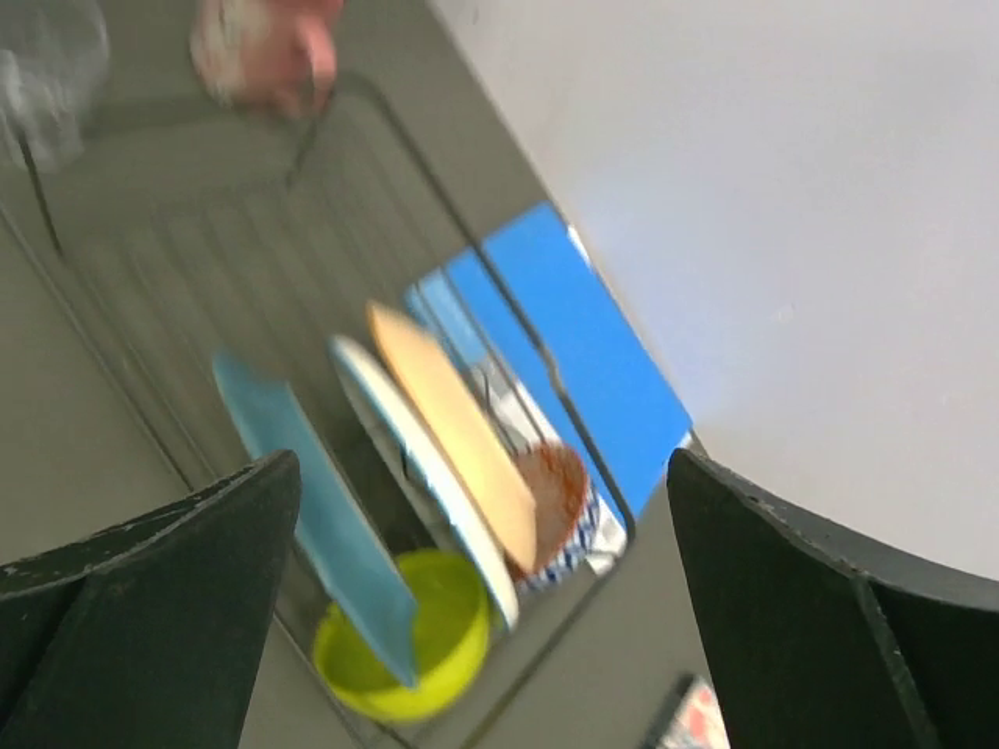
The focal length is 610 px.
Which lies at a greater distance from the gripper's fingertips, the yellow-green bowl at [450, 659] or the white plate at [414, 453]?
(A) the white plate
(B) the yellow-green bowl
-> B
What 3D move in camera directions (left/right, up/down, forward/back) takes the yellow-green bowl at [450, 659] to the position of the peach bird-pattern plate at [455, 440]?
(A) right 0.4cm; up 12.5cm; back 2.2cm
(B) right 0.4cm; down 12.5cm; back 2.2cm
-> A
